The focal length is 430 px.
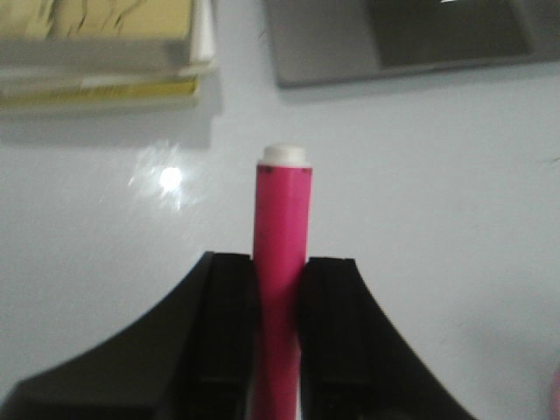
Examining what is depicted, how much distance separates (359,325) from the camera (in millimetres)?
88

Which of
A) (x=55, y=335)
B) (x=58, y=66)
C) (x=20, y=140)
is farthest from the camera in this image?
(x=20, y=140)

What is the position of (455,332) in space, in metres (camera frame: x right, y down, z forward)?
(0.114, 0.093, 0.282)

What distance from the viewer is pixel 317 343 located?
3.24 inches

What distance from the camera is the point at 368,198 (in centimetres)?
31.4

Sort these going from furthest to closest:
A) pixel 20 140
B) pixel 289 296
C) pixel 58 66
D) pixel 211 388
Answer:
pixel 20 140 > pixel 58 66 > pixel 289 296 > pixel 211 388

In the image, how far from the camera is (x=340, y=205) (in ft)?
1.02

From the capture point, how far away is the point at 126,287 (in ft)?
0.91

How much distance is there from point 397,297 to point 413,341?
0.095 ft

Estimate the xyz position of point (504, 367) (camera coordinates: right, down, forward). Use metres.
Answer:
(0.143, 0.113, 0.276)

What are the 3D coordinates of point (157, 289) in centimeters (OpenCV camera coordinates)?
(-7.9, 6.4, 27.8)

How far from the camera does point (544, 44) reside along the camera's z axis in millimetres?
372

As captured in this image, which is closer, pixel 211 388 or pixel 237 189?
pixel 211 388

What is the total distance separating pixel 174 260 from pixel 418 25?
276mm

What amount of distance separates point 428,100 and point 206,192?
0.636 ft

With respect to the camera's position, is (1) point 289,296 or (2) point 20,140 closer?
(1) point 289,296

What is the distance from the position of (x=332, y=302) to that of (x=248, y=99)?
0.26 m

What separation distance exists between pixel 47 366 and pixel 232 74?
0.779ft

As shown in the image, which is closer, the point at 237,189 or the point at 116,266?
the point at 116,266

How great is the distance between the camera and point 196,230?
29.5 centimetres

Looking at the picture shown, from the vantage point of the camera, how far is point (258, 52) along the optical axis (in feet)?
1.16

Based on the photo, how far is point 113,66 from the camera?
289 mm

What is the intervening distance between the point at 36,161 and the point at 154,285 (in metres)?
0.12
